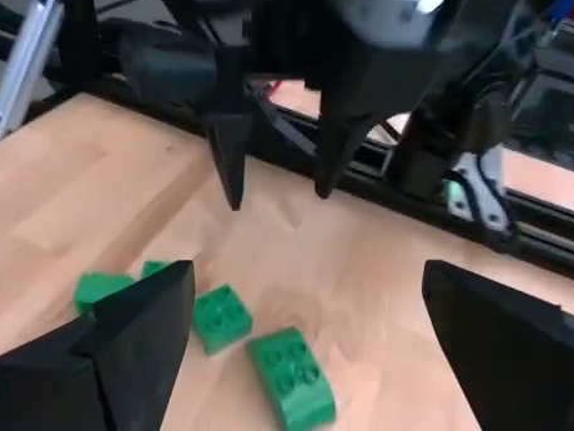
Query: how much do we shift the wrist sideways to center the fingers on the small green studded block near (99, 285)
Measure in inches.
Result: 4.7 inches left
Query: Along the hand's up/down axis, how far is the small green studded block near (99, 285) from the gripper's pointing line (inches)?
Result: 3.0 inches down
Query: What is the distance between the camera and the small green studded block near (99, 285) (inches)?
Result: 9.7 inches
